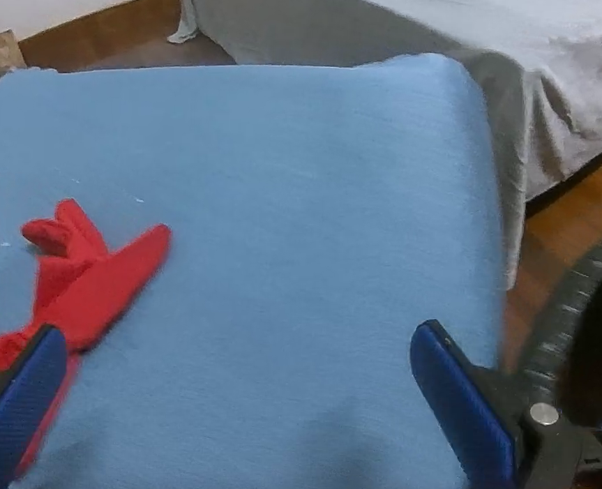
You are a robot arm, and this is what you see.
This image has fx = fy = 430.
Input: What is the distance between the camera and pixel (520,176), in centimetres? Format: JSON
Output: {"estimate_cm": 62.4}
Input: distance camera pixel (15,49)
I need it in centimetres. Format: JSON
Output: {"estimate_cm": 173.0}
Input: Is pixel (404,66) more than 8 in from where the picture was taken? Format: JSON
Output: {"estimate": true}
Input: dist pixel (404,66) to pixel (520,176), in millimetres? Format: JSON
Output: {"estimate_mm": 352}
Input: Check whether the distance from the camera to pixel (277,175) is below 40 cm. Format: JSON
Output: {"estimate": true}
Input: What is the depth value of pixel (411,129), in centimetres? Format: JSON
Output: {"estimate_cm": 30.3}
